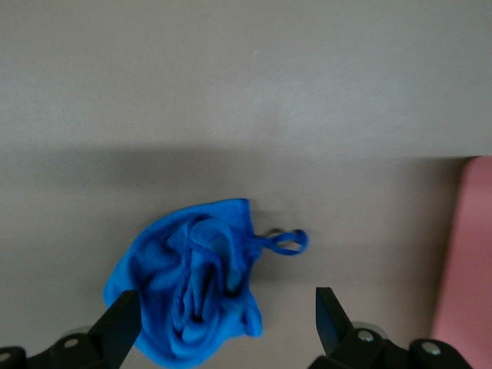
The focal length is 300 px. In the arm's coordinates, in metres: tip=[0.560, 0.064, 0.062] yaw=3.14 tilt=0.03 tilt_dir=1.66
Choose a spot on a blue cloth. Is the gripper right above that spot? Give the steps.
Blue cloth: at (188, 264)
Spot straight below the gripper: (230, 269)
Error right in the image ≈ -0.027 m
Error up in the image ≈ 0.004 m
Image right, in the arm's axes = (cos(yaw), sin(yaw)) = (cos(3.14), sin(3.14)) = (-1.000, 0.002)
Image up, in the arm's axes = (-sin(yaw), cos(yaw)) = (-0.002, -1.000)
Move = error right * image right + error up * image up = -0.027 * (-1.000, 0.002) + 0.004 * (-0.002, -1.000) = (0.027, -0.004) m
New position = tip + move = (0.560, 0.064) + (0.027, -0.004) = (0.587, 0.060) m
Distance to move = sqrt(0.027^2 + (-0.004)^2) = 0.027 m
Lined up (within 0.02 m)? 0.027 >= 0.02, so no
